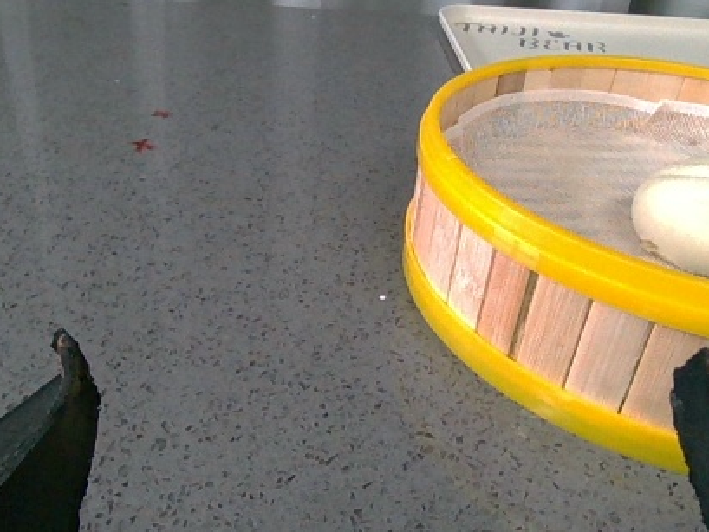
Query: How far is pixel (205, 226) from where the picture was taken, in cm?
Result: Maybe 32.9 centimeters.
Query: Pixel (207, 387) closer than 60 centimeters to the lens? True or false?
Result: true
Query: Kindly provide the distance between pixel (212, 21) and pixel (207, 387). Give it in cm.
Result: About 48.8 centimeters.
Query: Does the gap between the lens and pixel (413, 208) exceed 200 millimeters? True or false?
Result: true
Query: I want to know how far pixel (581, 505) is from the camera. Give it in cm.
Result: The depth is 21.4 centimeters.
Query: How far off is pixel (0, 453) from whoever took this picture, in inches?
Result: Roughly 3.0 inches from the viewpoint.
